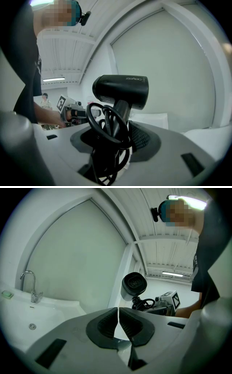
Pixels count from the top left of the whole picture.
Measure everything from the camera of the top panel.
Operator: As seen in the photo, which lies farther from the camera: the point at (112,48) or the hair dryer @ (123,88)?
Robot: The point at (112,48), I'd say.
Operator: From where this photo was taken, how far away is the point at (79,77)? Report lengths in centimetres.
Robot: 292.0 centimetres or so.
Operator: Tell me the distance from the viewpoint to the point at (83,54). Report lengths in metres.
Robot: 1.511 metres or so.
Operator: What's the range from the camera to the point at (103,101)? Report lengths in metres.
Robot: It's about 0.124 metres away.
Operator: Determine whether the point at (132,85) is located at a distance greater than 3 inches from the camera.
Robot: yes
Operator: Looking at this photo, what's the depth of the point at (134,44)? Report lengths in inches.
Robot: Close to 30.5 inches.
